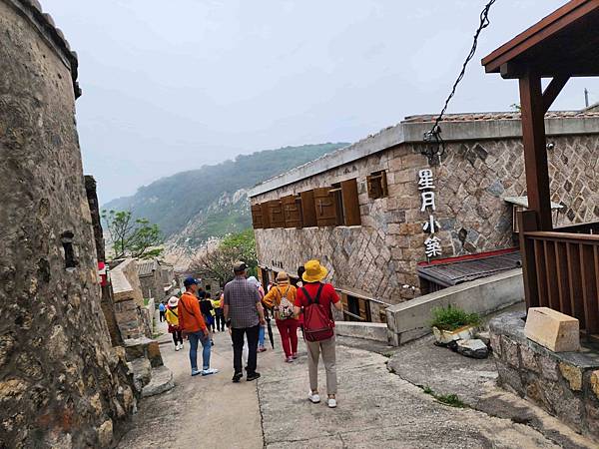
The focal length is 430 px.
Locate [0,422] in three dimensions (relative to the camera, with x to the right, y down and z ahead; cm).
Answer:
(-177, 117, 256)

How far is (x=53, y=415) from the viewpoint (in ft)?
9.73

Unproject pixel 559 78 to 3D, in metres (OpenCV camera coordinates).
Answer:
(2.52, -1.42, 4.21)

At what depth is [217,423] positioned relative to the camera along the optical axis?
3.93m

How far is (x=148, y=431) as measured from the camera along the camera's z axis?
13.0ft

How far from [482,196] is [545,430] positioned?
18.6 feet

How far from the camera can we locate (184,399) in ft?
15.7

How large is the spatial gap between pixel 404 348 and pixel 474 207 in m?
3.48

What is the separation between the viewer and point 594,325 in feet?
11.1

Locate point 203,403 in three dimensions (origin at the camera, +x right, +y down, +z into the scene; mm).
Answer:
(-1009, 1878, 4543)

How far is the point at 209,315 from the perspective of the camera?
856 cm

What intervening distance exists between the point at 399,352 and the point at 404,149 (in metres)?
3.67

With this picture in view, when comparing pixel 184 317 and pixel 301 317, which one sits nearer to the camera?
pixel 301 317

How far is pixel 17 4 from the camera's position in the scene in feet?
10.8

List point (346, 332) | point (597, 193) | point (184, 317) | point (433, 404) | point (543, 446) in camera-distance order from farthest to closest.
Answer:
1. point (597, 193)
2. point (346, 332)
3. point (184, 317)
4. point (433, 404)
5. point (543, 446)

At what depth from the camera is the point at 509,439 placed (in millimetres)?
3145

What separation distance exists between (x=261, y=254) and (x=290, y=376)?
13.1 m

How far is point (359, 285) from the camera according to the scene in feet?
32.5

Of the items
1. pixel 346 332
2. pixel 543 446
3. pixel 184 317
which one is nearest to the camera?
pixel 543 446

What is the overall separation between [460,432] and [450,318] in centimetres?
260

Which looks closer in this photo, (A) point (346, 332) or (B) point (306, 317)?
(B) point (306, 317)

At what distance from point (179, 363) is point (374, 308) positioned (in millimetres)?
4207

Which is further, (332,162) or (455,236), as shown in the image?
(332,162)
